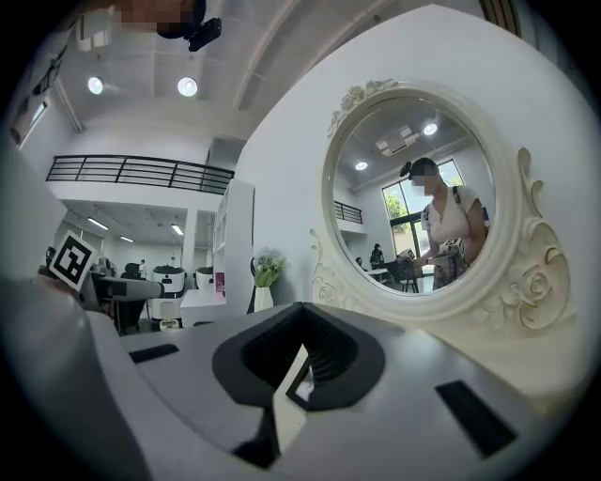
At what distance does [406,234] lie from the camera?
301 millimetres

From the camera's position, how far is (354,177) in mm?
434

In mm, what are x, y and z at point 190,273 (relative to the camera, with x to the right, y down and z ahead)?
(-2373, 790, 2514)

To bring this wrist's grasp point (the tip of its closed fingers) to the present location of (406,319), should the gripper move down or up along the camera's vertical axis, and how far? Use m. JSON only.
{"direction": "down", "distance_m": 0.130}

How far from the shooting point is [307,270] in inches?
23.85

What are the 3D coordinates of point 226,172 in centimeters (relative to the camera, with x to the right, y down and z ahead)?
(-223.4, -191.2, 373.2)

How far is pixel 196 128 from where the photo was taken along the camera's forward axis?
10.887ft

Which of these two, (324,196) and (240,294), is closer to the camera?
(324,196)

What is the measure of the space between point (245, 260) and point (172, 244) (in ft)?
15.54

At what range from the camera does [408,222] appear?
0.30 metres

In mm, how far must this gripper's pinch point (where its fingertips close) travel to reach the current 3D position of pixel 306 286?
527

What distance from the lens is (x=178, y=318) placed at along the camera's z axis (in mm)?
1434

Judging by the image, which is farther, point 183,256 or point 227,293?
point 183,256

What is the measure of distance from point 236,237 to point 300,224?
2.733ft

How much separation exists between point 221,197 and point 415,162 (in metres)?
3.99

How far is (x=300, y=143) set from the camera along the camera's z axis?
70.8 cm

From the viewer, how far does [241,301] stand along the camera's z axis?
3.737ft

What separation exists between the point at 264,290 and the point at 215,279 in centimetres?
152.8

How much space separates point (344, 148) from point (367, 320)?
552mm

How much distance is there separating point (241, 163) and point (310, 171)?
2.62m

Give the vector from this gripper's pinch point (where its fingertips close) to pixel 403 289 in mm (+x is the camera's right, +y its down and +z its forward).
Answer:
(248, 73, 178)

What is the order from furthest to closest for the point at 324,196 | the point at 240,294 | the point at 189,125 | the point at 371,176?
the point at 189,125 > the point at 240,294 > the point at 324,196 > the point at 371,176

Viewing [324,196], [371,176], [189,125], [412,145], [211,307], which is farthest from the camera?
[189,125]

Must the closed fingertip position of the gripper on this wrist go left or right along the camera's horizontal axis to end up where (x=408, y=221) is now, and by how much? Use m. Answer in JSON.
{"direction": "right", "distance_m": 0.267}

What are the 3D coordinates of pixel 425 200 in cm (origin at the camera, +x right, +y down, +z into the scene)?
(28.8, -8.4, 26.4)

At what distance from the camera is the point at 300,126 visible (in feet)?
2.41

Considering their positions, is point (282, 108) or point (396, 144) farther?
point (282, 108)
